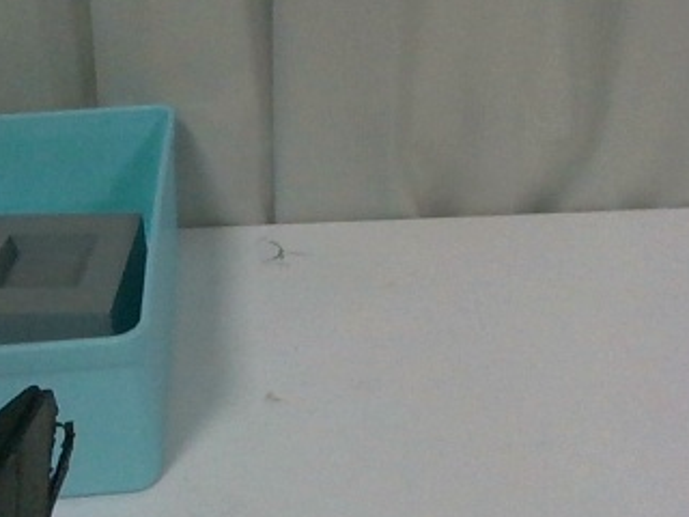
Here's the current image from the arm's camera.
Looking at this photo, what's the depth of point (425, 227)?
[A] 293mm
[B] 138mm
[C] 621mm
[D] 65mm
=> [C]
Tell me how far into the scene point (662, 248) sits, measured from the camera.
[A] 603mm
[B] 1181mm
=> [A]
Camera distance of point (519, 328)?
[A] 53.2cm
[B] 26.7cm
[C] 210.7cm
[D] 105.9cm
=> [A]
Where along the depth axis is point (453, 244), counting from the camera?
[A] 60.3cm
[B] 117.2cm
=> [A]
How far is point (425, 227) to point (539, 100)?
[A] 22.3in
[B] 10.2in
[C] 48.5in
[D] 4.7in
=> [D]
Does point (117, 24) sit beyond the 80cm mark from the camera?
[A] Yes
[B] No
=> [B]
